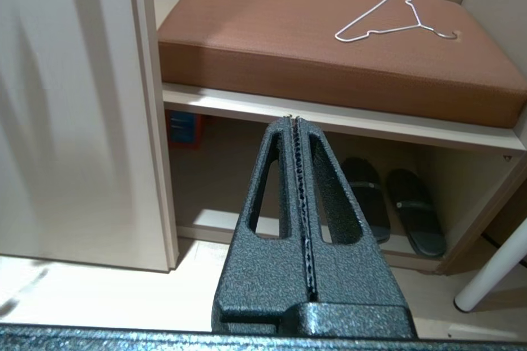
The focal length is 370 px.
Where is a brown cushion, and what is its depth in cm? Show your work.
Position in the image: (301, 51)
Edges: (164, 21), (518, 69)
Span in the image = √((518 - 164)² + (69 - 21)²) = 357 px
Real span ≈ 66.8 cm
Distance from the camera = focal length × real span / span in the image = 370 × 66.8 / 357 = 69.2 cm
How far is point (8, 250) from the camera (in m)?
0.86
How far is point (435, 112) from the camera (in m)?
0.67
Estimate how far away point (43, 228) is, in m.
0.79
